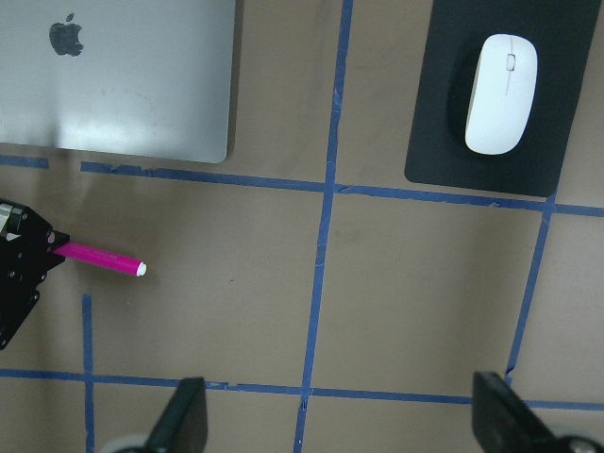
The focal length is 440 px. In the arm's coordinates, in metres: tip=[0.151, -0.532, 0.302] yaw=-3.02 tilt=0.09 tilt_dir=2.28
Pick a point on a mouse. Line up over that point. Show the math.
Mouse: pixel (502, 96)
Spot straight below the gripper: (303, 232)
Offset right in the picture ≈ 0.189 m
Offset up in the picture ≈ 0.130 m
Picture right, in the arm's axes = (cos(yaw), sin(yaw)) = (cos(-3.02), sin(-3.02)) = (-0.993, -0.121)
Picture up, in the arm's axes = (-sin(yaw), cos(yaw)) = (0.121, -0.993)
Move = offset right × picture right + offset up × picture up = 0.189 × (-0.993, -0.121) + 0.130 × (0.121, -0.993) = (-0.172, -0.152) m
New position = tip + move = (0.151, -0.532) + (-0.172, -0.152) = (-0.021, -0.684) m
Distance to move = √((-0.172)² + (-0.152)²) = 0.230 m
Lined up before moving (within 0.02 m)? 0.230 ≥ 0.02, so no
